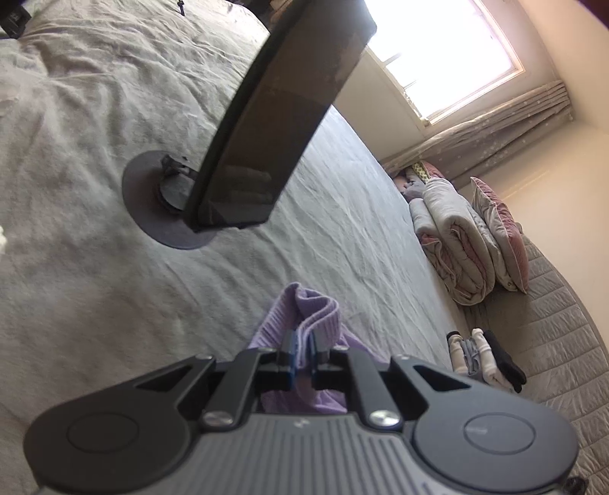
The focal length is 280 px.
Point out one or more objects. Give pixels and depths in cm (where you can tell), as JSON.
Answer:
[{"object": "round-based stand", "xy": [143, 201], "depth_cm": 16.4}, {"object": "bright window", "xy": [449, 50]}, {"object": "rolled duvet", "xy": [457, 248], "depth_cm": 112.0}, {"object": "wrinkled grey bedsheet", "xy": [95, 286], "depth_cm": 11.2}, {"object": "lilac garment", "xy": [305, 312]}]

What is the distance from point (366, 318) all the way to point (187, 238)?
235 mm

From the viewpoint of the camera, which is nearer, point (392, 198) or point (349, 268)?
point (349, 268)

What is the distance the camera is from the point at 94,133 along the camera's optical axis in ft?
0.453

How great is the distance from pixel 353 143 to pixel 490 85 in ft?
6.805

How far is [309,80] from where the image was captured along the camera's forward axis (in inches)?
5.06

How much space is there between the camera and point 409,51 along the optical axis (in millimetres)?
1836

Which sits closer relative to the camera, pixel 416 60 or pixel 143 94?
pixel 143 94

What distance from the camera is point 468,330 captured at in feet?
3.837

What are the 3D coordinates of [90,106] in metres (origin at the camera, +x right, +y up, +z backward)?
(-0.153, 0.118, -0.139)

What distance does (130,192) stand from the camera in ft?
0.513

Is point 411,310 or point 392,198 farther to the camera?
point 392,198

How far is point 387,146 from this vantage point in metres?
2.295

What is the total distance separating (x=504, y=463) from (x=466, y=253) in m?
1.301

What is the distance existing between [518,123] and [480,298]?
6.431 ft

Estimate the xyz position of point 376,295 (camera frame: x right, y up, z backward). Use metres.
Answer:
(0.114, -0.040, -0.416)

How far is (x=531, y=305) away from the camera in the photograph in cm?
108.5

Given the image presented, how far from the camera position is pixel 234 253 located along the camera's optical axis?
0.211m
